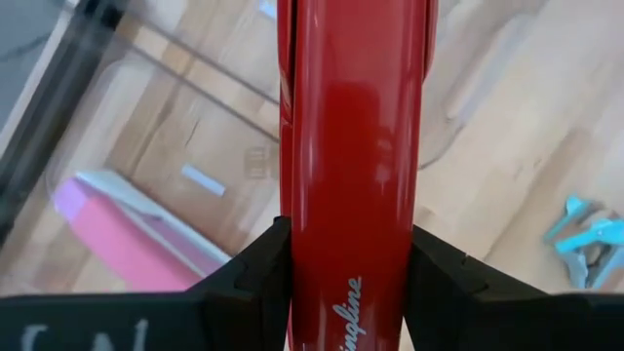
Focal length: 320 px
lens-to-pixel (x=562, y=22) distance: 27.6 cm
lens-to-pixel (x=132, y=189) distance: 26.3 cm
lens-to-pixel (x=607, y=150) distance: 29.5 cm
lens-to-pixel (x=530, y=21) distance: 27.5 cm
